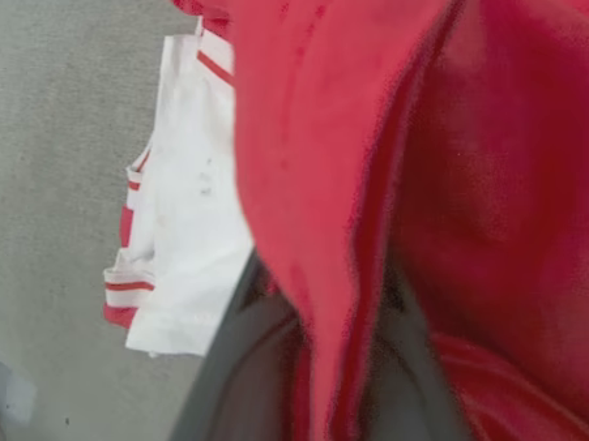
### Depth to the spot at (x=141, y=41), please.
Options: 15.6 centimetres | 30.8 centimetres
30.8 centimetres

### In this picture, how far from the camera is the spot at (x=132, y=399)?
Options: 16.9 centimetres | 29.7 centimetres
29.7 centimetres

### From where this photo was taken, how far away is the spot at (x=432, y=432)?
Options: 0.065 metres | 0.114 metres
0.065 metres

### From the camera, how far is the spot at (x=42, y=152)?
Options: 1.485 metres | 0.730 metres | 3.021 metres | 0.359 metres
0.359 metres

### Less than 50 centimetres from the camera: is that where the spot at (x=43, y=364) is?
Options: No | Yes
Yes

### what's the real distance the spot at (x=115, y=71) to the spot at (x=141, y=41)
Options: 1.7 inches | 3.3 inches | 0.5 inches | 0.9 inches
0.9 inches

